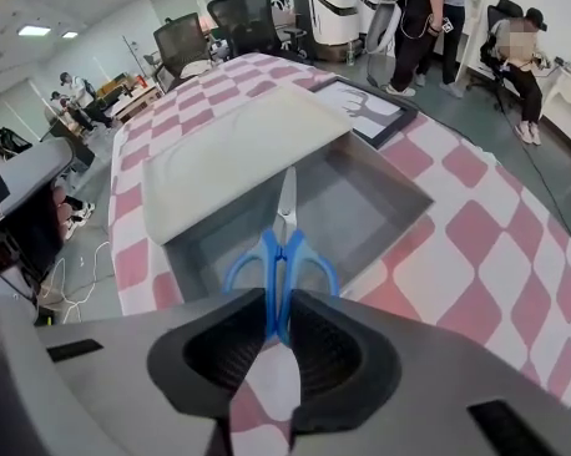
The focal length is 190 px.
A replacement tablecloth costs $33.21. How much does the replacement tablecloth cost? The replacement tablecloth costs $33.21.
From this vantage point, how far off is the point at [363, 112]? 28.3 centimetres
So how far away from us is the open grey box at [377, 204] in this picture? 21.4 centimetres
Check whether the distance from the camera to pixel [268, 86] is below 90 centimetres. yes
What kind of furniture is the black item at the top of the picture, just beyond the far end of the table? It is an office chair.
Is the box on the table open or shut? The box is open.
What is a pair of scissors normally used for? Cutting things
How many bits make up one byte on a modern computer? Eight bits
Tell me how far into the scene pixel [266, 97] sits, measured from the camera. 22.6 centimetres
